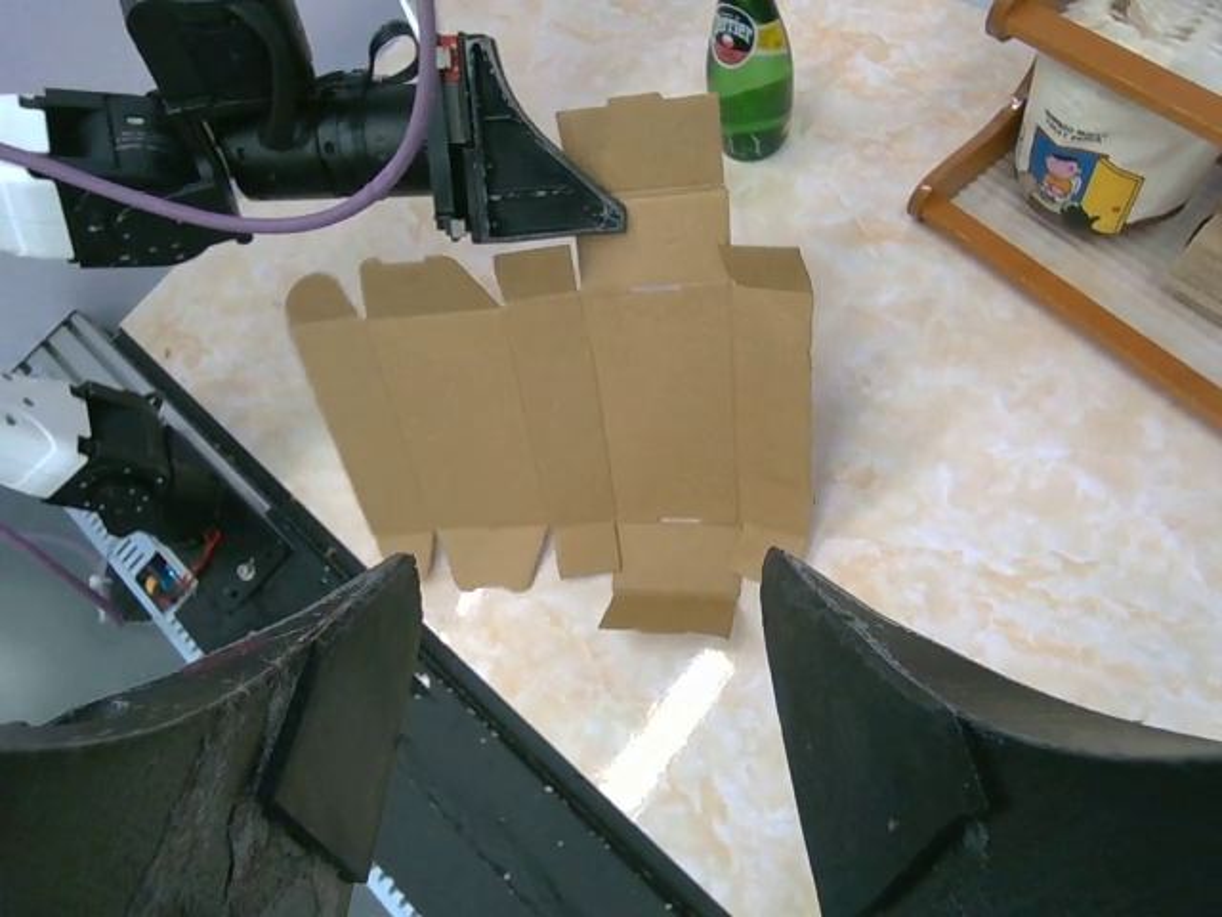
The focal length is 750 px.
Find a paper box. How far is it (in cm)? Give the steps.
Location: (621, 409)
Endpoints: (511, 255), (720, 635)
Size in pixels = √((720 − 511)² + (635 − 255)²) = 434 px
Physical size ≈ 26.8 cm
Distance = focal length × physical size / size in pixels = 750 × 26.8 / 434 = 46.3 cm
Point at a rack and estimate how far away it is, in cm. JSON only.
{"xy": [1104, 285], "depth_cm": 52.9}
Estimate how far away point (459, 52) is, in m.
0.358
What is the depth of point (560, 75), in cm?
73.1
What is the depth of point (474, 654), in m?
0.540
